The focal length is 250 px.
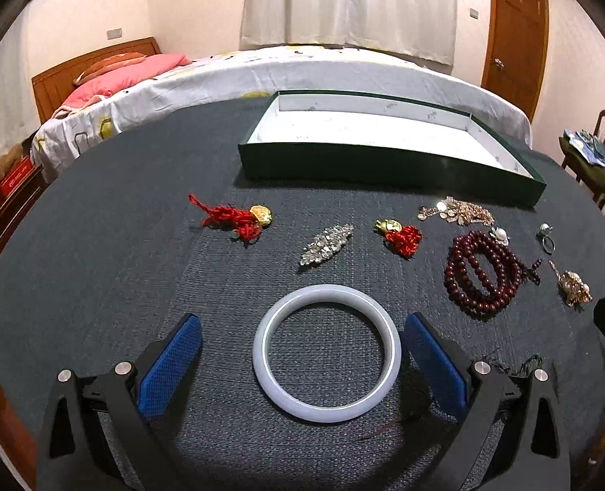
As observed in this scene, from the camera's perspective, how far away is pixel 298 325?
0.120 meters

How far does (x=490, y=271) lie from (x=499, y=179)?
10.6 centimetres

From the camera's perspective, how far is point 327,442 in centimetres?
8.0

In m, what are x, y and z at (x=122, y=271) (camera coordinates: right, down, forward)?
(-0.131, 0.019, 0.143)

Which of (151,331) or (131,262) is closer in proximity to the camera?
(151,331)

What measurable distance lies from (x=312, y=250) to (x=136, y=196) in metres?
0.193

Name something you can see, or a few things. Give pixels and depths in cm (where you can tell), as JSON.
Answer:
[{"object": "pale white bangle", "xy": [263, 372]}, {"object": "silver brooch", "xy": [326, 244], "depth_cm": 14.7}, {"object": "dark red bead bracelet", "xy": [482, 271]}, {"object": "gold chain", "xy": [458, 211]}]

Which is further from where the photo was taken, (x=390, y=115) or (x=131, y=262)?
(x=390, y=115)

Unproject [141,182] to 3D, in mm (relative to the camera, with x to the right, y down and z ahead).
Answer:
(-177, -70, 223)

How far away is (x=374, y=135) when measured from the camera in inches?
10.79

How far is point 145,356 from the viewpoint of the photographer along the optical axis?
7.1 centimetres

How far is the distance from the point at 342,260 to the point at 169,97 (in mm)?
706

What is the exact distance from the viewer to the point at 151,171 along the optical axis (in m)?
0.236

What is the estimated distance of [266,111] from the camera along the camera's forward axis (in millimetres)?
269

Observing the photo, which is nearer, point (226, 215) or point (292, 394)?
point (292, 394)

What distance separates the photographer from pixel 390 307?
0.409ft

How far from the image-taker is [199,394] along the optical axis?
0.094 m

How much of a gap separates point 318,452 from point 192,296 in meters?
0.107
